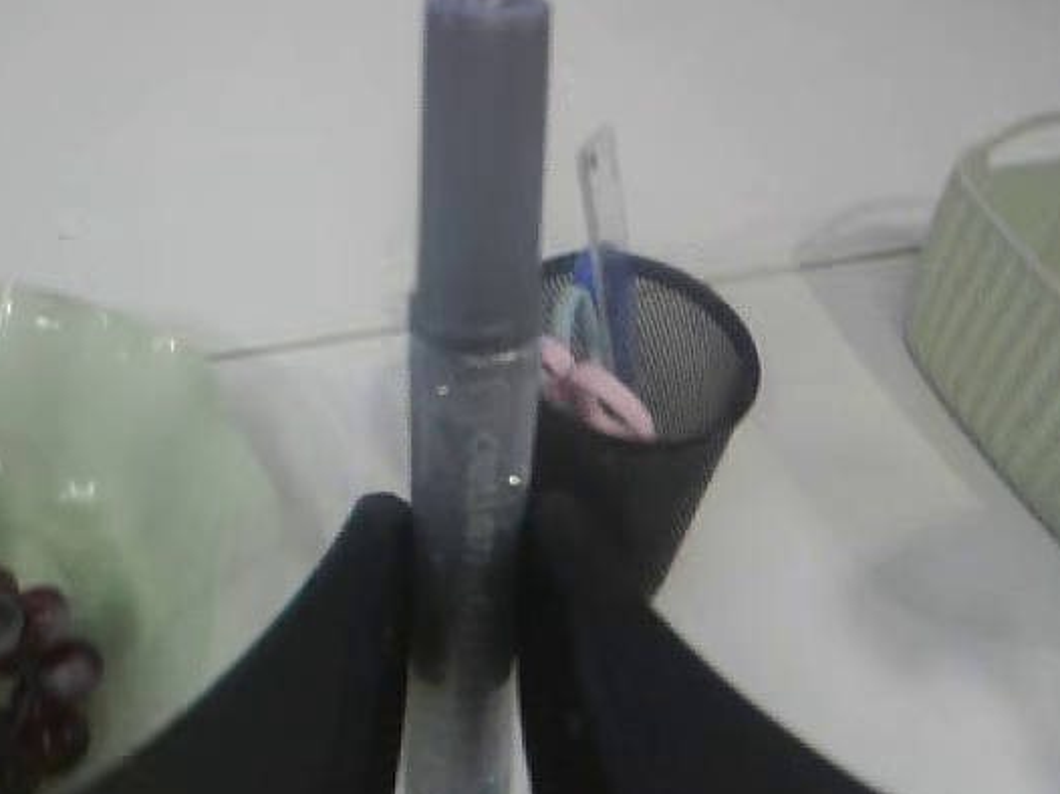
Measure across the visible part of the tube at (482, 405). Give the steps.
Actual size ≈ 1.4 cm
Edges: (410, 403), (537, 407)
Apparent size = sqrt((537 - 410)^2 + (407 - 403)^2) = 127 px
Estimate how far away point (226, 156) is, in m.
0.516
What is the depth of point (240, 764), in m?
0.067
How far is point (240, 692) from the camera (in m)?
0.077
